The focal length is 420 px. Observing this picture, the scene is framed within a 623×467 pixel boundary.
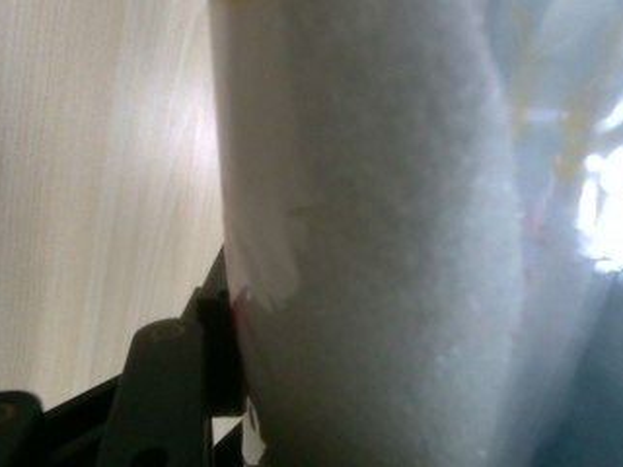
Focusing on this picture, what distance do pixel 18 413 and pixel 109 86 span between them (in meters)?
0.176

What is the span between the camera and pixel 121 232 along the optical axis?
0.734ft

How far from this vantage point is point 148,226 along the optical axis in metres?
0.244

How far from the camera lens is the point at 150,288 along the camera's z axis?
260 mm

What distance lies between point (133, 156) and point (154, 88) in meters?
0.038

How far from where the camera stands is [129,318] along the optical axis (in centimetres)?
24.7

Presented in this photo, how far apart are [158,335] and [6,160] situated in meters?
0.132

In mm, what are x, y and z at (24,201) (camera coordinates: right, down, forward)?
(-116, -13, 167)

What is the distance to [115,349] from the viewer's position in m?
0.242

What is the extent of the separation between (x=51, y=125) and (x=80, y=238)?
5.5cm

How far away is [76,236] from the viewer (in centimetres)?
19.7

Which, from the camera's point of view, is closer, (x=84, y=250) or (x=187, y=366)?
(x=187, y=366)

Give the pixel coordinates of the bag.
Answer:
[376,234]

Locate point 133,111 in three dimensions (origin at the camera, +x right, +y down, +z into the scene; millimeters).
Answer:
(-90, -62, 211)

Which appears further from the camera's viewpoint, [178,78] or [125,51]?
[178,78]

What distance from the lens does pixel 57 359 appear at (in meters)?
0.203

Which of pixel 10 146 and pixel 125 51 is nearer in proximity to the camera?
pixel 10 146

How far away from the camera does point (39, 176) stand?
0.171 meters
